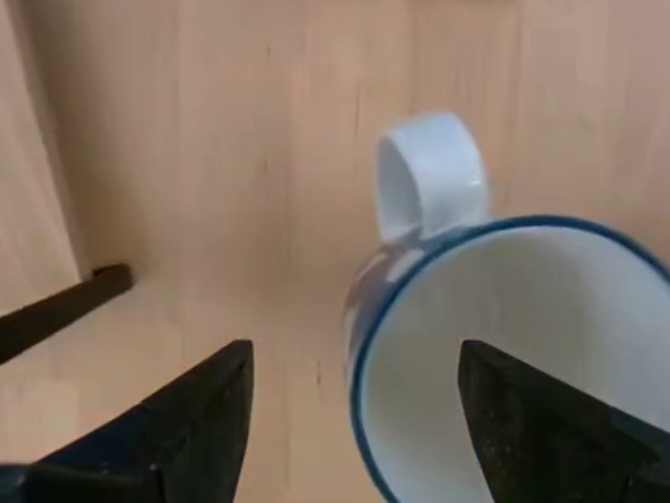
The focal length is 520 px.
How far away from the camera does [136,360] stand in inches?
8.67

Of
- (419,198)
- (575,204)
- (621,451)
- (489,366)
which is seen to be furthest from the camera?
(575,204)

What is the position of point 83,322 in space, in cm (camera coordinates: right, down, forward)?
(-10.9, 3.1, 21.6)

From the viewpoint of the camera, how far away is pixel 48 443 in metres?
0.22

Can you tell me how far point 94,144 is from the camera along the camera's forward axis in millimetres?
209

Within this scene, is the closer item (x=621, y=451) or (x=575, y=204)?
(x=621, y=451)

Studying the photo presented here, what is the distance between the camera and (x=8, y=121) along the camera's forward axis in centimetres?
17.0

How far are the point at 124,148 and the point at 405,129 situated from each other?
13.4 cm

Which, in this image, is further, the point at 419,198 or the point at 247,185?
the point at 247,185

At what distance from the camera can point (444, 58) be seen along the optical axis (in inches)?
8.62

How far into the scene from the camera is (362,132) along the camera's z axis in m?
0.22

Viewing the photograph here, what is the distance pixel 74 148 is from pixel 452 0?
168 millimetres

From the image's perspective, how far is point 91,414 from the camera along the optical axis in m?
0.22

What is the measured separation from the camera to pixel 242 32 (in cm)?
21.1

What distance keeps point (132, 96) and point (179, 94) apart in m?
0.02

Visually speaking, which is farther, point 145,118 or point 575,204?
point 575,204

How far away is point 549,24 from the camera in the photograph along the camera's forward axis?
22.1 cm

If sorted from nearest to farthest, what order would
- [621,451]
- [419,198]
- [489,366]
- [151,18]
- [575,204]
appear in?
[621,451] < [489,366] < [419,198] < [151,18] < [575,204]

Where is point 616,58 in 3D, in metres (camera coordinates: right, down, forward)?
(0.119, -0.081, 0.225)

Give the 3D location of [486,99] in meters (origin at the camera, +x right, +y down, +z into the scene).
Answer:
(0.063, -0.064, 0.222)

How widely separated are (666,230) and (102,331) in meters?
0.25

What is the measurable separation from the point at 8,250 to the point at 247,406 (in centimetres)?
13.0

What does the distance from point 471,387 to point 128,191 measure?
168mm
